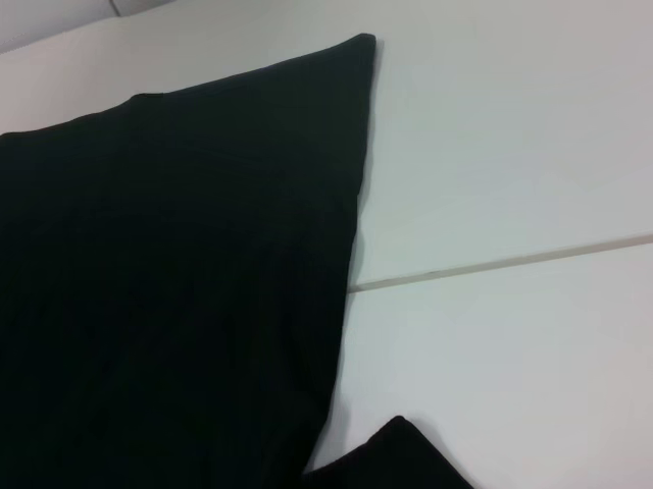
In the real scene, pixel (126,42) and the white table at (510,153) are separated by 57.0 centimetres, point to point.
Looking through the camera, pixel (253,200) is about 43.3 centimetres away.
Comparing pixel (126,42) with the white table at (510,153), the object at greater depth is pixel (126,42).
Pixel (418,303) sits 32.1 centimetres from the camera.
